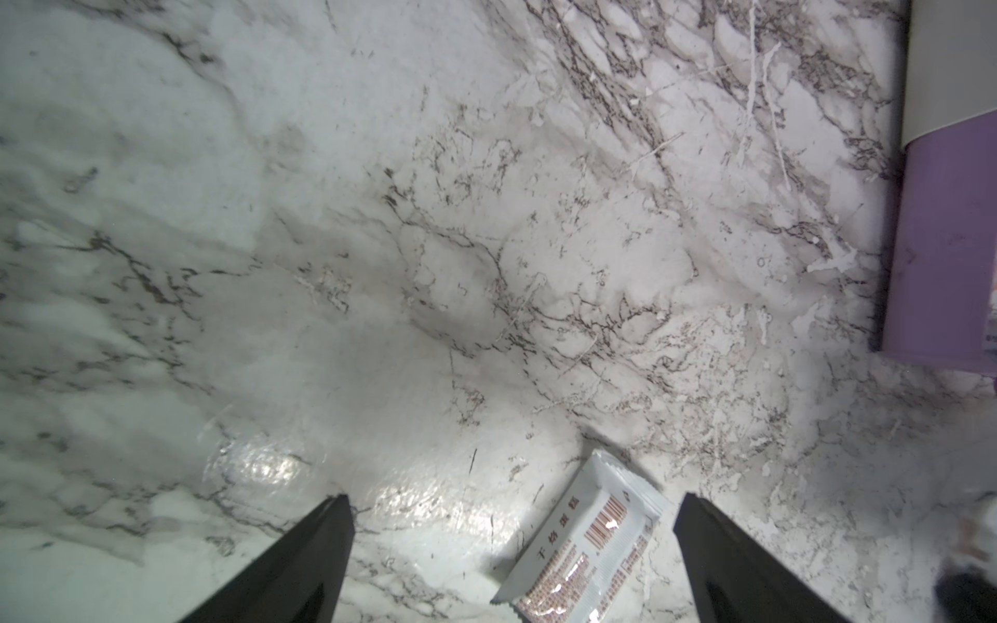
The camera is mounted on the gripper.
- Looking at this photo, what's the depth of the packet at pixel 573,569? Use inches. Format: JSON
- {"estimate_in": 5.7}
- Using the camera on the wrist, should the hand be nudged up or down to point right at the packet at pixel 573,569? Format: JSON
- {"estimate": "down"}
- Which way, and how far, should the hand shift sideways to be centered on the packet at pixel 573,569? Use inches. Format: JSON Count right as positive.
- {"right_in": 1.0}
